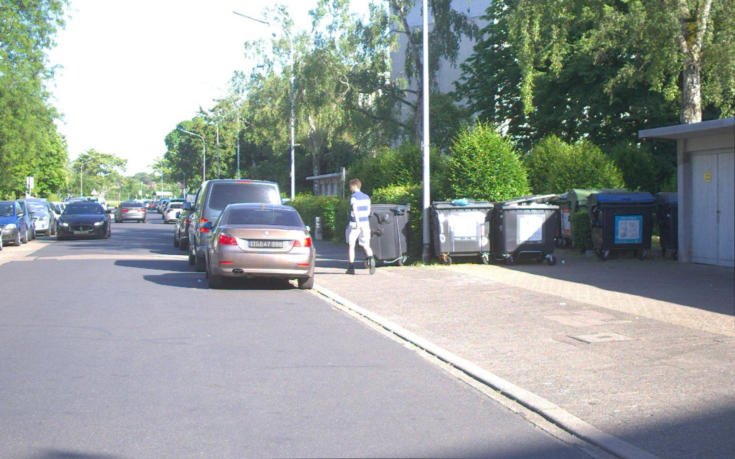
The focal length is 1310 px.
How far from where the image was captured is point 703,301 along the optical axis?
1867 centimetres

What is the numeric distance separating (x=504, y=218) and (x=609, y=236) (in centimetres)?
266

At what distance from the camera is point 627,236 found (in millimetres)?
27952

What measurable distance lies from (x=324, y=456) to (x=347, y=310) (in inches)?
433

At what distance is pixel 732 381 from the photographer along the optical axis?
10.9 metres

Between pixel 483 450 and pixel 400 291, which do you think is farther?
pixel 400 291

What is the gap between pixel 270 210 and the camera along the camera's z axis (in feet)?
74.6

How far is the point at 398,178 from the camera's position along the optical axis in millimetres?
36431

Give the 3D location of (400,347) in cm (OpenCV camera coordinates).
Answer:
(38, 129, 1396)

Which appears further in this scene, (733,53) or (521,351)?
(733,53)

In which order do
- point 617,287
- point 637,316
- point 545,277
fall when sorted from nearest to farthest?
1. point 637,316
2. point 617,287
3. point 545,277

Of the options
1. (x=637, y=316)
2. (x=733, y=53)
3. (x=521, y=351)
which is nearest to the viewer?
(x=521, y=351)

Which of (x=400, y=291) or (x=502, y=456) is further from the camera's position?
(x=400, y=291)

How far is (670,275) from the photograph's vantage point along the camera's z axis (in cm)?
2409

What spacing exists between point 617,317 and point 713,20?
17.6m

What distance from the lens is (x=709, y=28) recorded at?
3187 centimetres

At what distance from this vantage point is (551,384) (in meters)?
11.2

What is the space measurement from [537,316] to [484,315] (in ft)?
2.33

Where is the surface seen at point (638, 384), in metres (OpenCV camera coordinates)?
(2.27, 1.32, 10.90)

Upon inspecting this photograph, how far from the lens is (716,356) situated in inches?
487

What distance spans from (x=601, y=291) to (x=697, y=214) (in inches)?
281

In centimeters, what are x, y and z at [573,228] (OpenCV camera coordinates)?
(507, 9, 3191)

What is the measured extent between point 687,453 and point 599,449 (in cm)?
58
